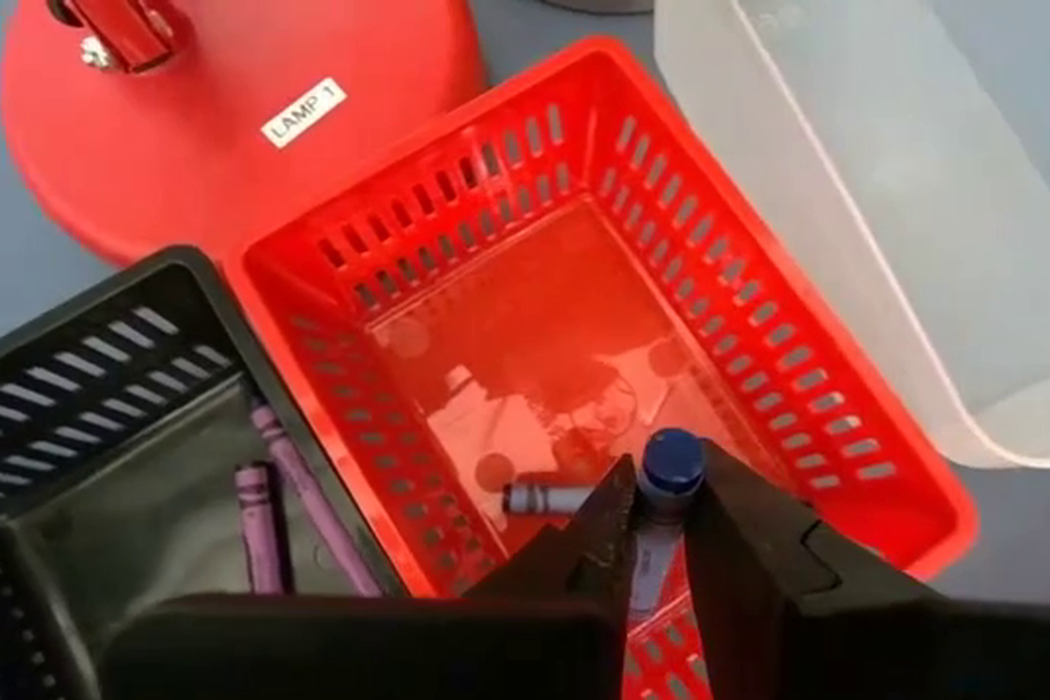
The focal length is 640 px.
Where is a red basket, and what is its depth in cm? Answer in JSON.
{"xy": [539, 297], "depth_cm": 20.4}
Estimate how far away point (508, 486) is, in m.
0.188
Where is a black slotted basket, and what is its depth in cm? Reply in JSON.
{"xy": [97, 433], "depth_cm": 18.1}
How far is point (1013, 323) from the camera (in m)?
0.212
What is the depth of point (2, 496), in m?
0.178
